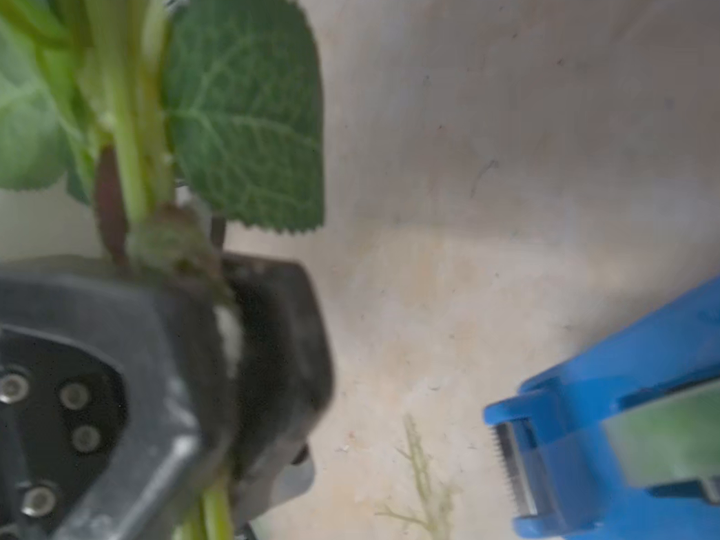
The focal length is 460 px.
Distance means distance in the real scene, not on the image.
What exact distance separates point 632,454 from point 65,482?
0.371 feet

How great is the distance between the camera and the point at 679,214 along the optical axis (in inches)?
5.65

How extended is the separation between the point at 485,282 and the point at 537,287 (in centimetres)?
2.5

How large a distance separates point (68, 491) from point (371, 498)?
23.2 centimetres

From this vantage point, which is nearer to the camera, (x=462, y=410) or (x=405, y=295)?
(x=462, y=410)

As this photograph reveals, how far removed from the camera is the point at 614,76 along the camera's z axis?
0.527ft

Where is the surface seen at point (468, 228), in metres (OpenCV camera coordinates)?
(0.044, -0.015, 0.210)

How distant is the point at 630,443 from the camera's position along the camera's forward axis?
0.328 ft

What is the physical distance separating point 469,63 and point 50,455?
201mm

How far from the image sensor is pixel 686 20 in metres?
0.145

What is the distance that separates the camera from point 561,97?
0.175 metres

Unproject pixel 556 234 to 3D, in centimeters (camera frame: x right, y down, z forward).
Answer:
(6.6, -1.0, 17.5)

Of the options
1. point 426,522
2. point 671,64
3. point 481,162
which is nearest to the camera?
point 671,64

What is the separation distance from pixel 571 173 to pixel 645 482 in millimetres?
101

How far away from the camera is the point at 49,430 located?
3.06 inches

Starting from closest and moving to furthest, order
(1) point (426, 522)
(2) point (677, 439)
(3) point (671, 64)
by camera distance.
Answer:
(2) point (677, 439), (3) point (671, 64), (1) point (426, 522)

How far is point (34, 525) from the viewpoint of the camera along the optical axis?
0.235 feet

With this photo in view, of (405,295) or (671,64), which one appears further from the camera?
(405,295)

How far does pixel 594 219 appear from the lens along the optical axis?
164mm

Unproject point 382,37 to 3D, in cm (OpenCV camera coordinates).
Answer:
(0.8, -11.1, 26.6)

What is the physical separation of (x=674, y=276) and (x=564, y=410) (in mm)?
46

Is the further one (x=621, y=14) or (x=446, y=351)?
(x=446, y=351)

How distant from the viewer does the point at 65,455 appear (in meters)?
0.078
